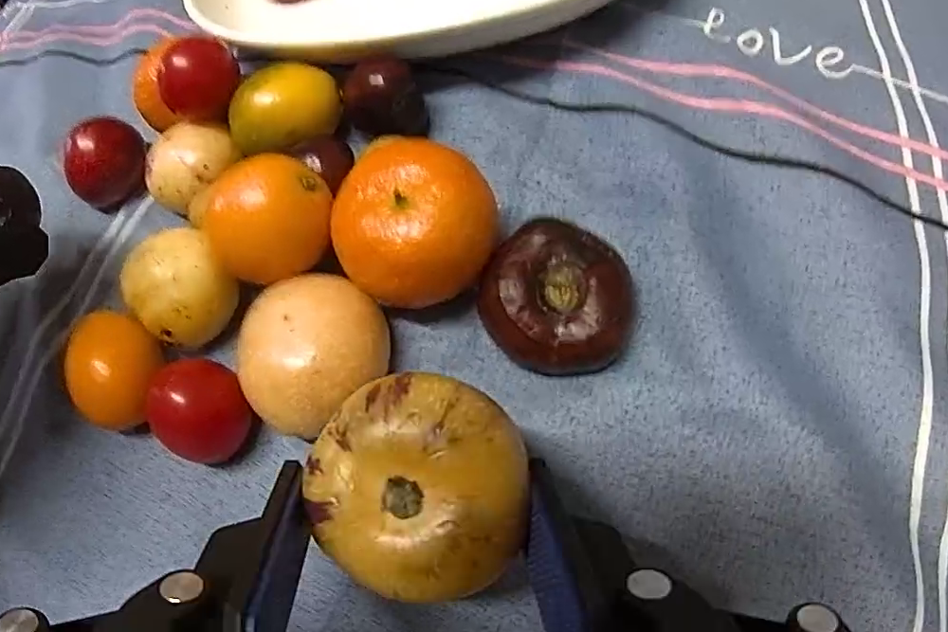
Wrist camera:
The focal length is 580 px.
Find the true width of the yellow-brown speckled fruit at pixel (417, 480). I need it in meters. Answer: 0.043
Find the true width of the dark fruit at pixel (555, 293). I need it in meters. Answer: 0.041
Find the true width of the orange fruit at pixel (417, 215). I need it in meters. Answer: 0.043
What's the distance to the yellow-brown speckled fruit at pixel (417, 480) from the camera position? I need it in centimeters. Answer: 10.0
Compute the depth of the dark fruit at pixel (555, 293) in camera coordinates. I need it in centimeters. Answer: 14.5
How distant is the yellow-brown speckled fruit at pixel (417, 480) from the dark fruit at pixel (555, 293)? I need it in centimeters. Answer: 6.7
